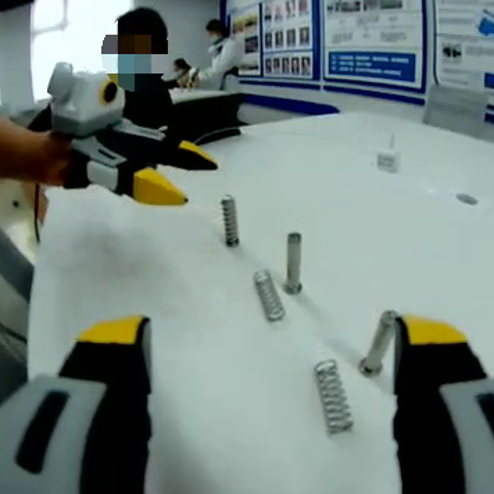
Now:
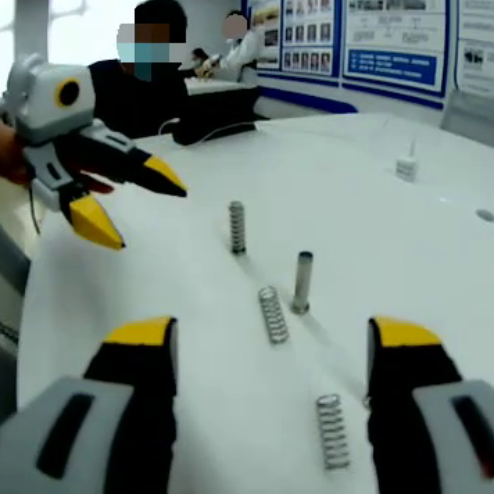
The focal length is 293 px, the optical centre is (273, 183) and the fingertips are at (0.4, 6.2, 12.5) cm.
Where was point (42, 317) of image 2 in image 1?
[48, 315]
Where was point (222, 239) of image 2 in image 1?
[216, 232]
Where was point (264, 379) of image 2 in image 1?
[263, 355]
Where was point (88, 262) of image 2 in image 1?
[88, 263]
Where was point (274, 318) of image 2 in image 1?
[269, 298]
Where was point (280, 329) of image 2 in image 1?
[276, 307]
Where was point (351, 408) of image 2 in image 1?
[351, 376]
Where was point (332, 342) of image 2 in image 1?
[325, 317]
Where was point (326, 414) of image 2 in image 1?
[325, 380]
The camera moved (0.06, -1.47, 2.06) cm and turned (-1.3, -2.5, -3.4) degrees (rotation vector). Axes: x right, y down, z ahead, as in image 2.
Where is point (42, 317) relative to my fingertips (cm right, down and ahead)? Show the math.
Same point in image 1: (48, 315)
Lens distortion: too large to triangulate
Depth: about 18.1 cm
Right of the camera: about -21.0 cm
Down from the camera: about 12.1 cm
From the fingertips = (right, down, depth) - fingertips = (-21.0, 12.1, 18.1) - (0.4, 6.2, 12.5) = (-21.4, 5.9, 5.6) cm
Is that point where the fingertips would close? no
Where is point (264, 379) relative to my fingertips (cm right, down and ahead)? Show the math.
Same point in image 1: (263, 355)
Lens distortion: too large to triangulate
Depth: about 16.6 cm
Right of the camera: about -0.7 cm
Down from the camera: about 13.3 cm
From the fingertips = (right, down, depth) - fingertips = (-0.7, 13.3, 16.6) - (0.4, 6.2, 12.5) = (-1.1, 7.1, 4.1) cm
Is that point where the fingertips would close? no
